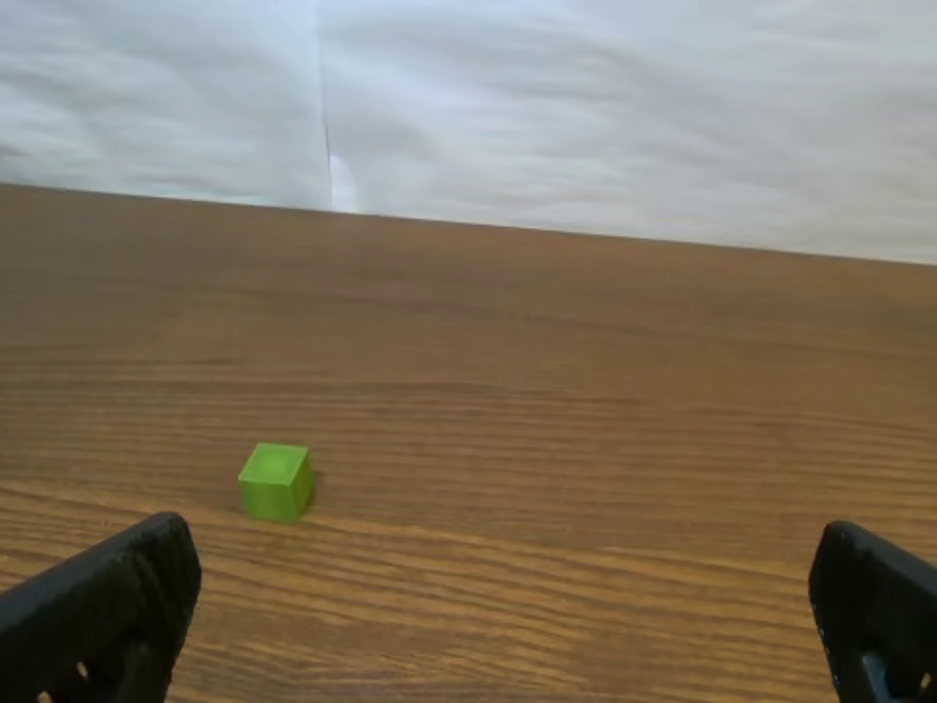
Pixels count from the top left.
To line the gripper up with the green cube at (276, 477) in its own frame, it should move 11.3 centimetres to the left and 12.4 centimetres down.
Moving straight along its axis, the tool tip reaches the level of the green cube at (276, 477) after 17.0 centimetres.
